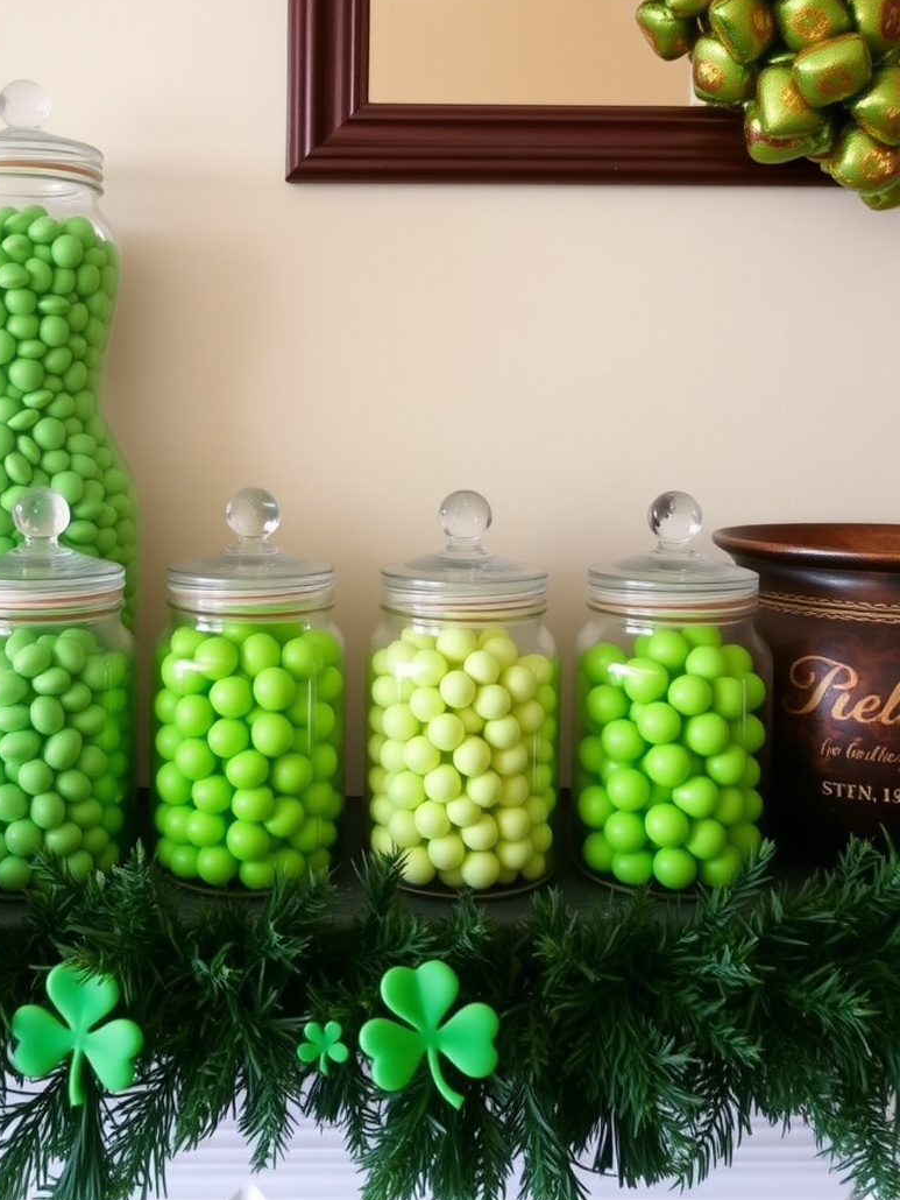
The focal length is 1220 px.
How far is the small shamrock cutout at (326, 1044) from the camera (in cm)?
57.1
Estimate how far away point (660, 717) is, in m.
0.679
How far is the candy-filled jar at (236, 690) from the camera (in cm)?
67.2
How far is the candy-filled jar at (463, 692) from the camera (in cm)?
67.6
